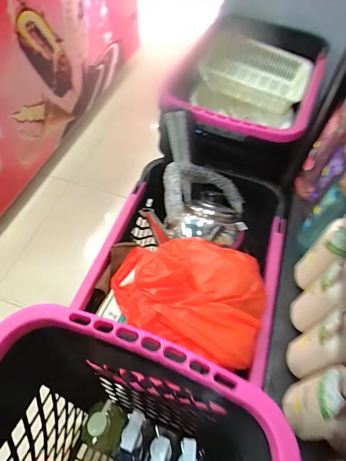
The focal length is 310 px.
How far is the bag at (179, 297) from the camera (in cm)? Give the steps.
Opposite edges: (119, 266), (259, 330)
Physical size ~ 29.4 cm
Size in the image = sqrt((259 - 119)**2 + (330 - 266)**2) = 154 px
Depth = focal length * physical size / size in the image = 310 * 29.4 / 154 = 59.2 cm
